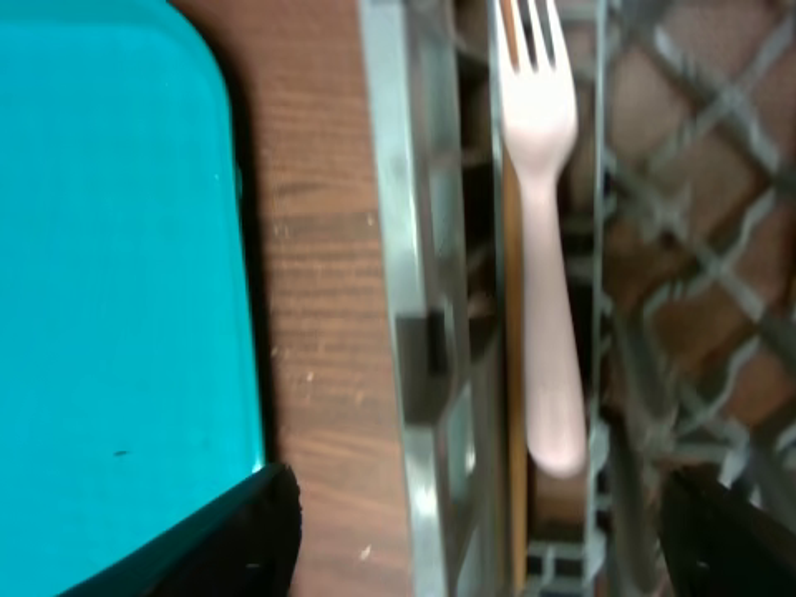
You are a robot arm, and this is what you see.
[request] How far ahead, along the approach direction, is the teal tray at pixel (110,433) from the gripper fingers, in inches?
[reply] Approx. 6.1 inches.
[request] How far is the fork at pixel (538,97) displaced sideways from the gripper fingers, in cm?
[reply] Just about 1.8 centimetres to the right.
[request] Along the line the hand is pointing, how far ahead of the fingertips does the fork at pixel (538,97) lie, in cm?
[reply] Roughly 10.7 centimetres.
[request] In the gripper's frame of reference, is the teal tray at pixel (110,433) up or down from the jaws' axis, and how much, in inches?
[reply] Move 4.5 inches down.
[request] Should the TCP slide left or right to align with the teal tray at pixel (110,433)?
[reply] Left, no doubt.
